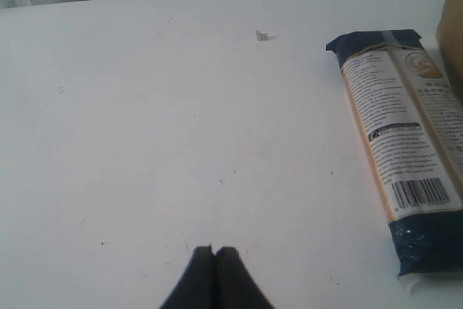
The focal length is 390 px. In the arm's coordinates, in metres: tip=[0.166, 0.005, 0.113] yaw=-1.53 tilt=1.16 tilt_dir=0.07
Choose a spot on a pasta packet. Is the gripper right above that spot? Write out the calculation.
Pasta packet: at (404, 150)
Going straight down, the gripper lands: below the picture
Error right in the picture ≈ 0.144 m
Error up in the picture ≈ 0.168 m
Picture right, in the arm's axes = (cos(yaw), sin(yaw)) = (cos(-1.53), sin(-1.53)) = (0.041, -0.999)
Picture up, in the arm's axes = (-sin(yaw), cos(yaw)) = (0.999, 0.041)
Move = error right · picture right + error up · picture up = 0.144 · (0.041, -0.999) + 0.168 · (0.999, 0.041) = (0.174, -0.137) m
Target = tip + move = (0.166, 0.005) + (0.174, -0.137) = (0.340, -0.132) m
Distance to move = √(0.174² + (-0.137)²) = 0.221 m
Lined up (within 0.02 m)? 0.221 ≥ 0.02, so no
